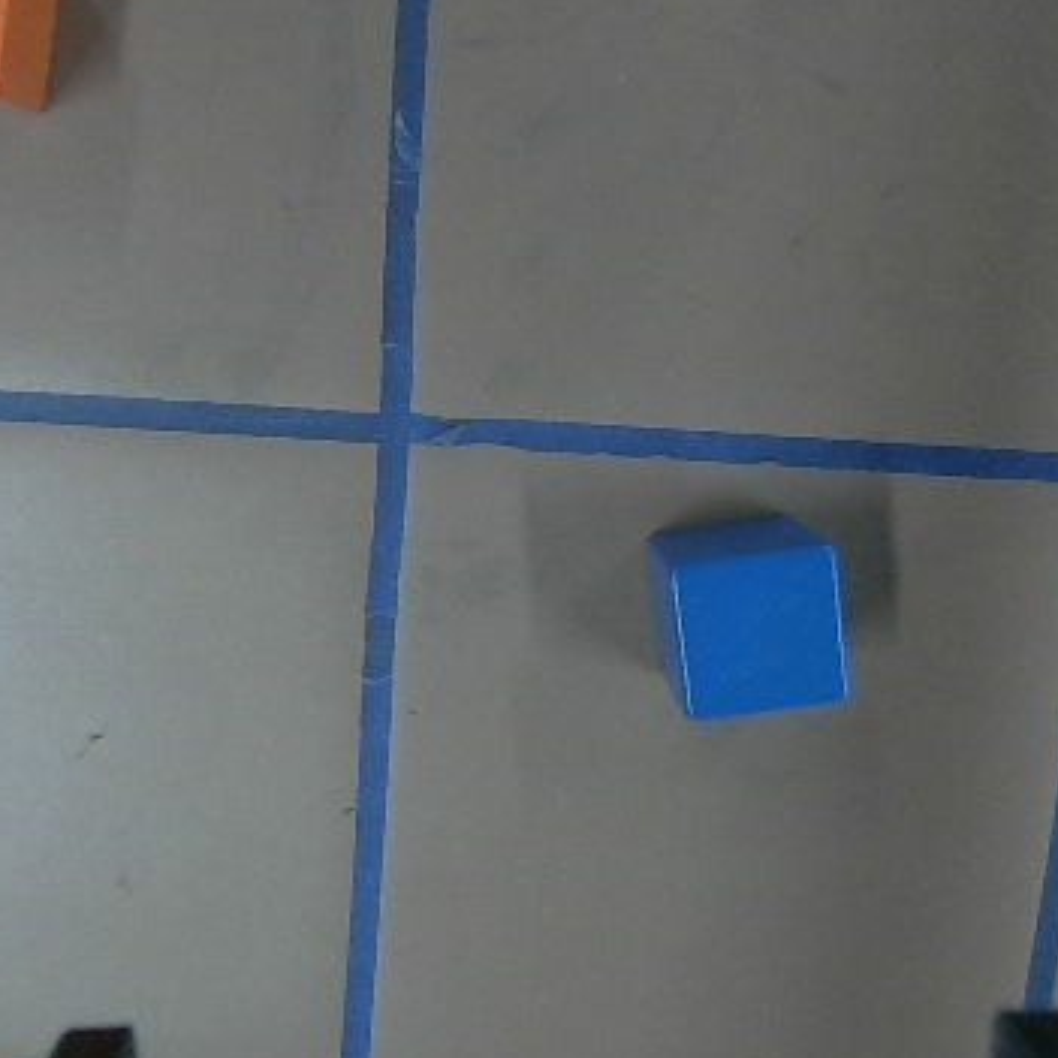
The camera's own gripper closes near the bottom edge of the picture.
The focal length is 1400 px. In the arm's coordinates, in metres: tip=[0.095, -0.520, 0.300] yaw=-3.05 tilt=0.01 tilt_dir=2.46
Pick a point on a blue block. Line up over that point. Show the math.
Blue block: pixel (752, 634)
Spot straight below the gripper: (482, 611)
Gap right in the picture: about 0.077 m
Gap up in the picture: about 0.000 m
Picture right, in the arm's axes = (cos(yaw), sin(yaw)) = (cos(-3.05), sin(-3.05)) = (-0.996, -0.091)
Picture up, in the arm's axes = (-sin(yaw), cos(yaw)) = (0.091, -0.996)
Move = gap right * picture right + gap up * picture up = 0.077 * (-0.996, -0.091) + 0.000 * (0.091, -0.996) = (-0.077, -0.007) m
Target = tip + move = (0.095, -0.520) + (-0.077, -0.007) = (0.018, -0.527) m
Length of the move = sqrt((-0.077)^2 + (-0.007)^2) = 0.077 m
Lined up already (within 0.02 m)? 0.077 >= 0.02, so no
